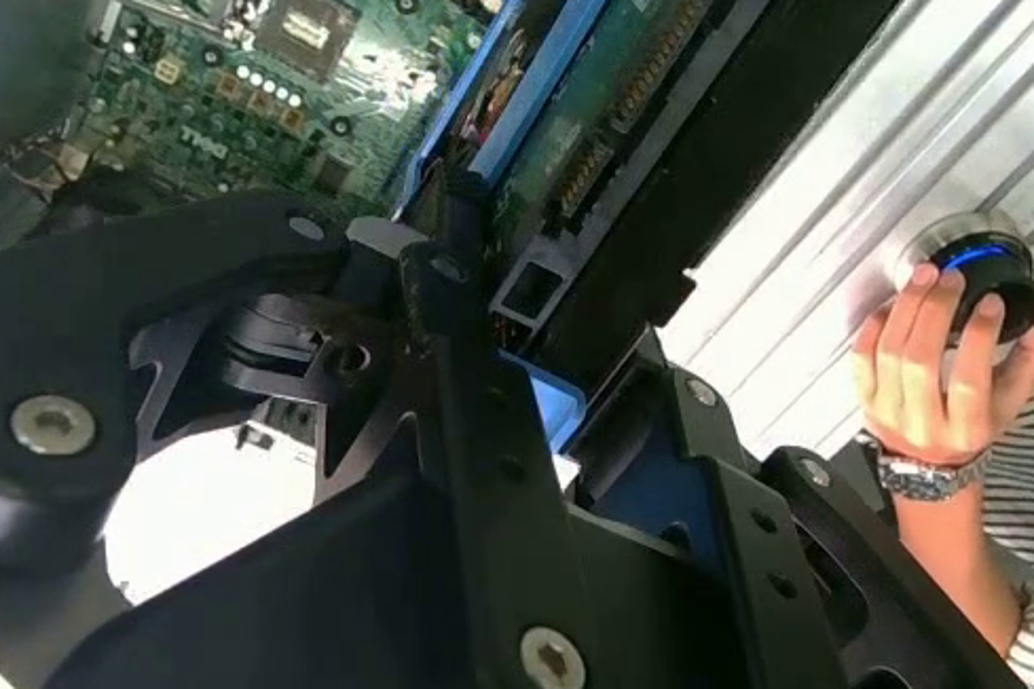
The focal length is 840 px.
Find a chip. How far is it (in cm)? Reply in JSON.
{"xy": [309, 26], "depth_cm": 42.3}
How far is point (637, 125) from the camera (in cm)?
11.4
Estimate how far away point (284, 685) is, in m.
0.061
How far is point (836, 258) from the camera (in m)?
0.509
